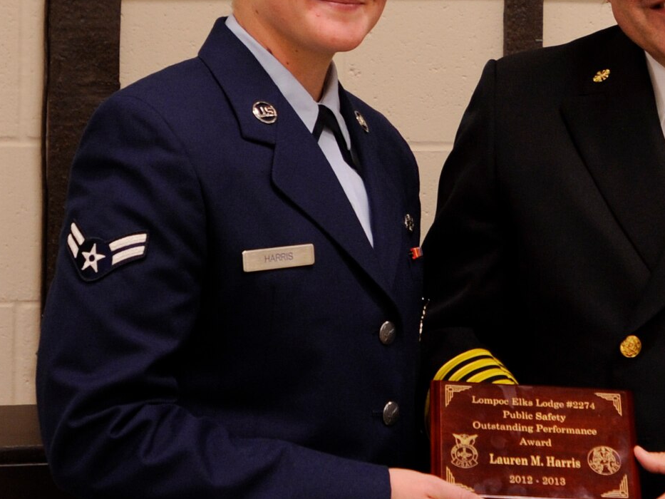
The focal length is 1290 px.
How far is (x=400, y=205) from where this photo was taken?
1622mm

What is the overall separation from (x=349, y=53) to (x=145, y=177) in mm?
1034

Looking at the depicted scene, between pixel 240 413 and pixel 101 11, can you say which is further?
pixel 101 11

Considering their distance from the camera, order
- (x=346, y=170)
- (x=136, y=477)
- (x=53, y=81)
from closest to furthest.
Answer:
(x=136, y=477), (x=346, y=170), (x=53, y=81)

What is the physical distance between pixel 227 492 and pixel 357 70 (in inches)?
45.9

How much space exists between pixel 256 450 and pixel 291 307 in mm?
161

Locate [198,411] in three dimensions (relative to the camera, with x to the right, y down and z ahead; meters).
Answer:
(-0.15, 0.18, 1.42)

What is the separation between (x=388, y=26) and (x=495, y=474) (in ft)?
3.64

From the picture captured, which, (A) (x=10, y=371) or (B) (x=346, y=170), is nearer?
(B) (x=346, y=170)

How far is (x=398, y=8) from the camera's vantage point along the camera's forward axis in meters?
2.33

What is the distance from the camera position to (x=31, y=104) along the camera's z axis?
2.25 m

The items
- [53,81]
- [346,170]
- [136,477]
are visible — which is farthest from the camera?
[53,81]

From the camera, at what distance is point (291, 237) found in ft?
4.68

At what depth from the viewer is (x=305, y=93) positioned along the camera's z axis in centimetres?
151

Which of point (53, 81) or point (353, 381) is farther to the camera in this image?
point (53, 81)

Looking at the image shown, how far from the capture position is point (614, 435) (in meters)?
1.45

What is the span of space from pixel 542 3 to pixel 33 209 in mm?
987

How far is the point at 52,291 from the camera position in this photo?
55.7 inches

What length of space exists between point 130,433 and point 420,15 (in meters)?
1.24

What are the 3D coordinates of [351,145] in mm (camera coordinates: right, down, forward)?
(23, -128, 1588)

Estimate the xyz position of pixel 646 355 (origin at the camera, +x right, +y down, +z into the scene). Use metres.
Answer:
(0.38, 0.13, 1.54)

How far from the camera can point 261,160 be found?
1.43 m

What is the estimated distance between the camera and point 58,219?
226cm
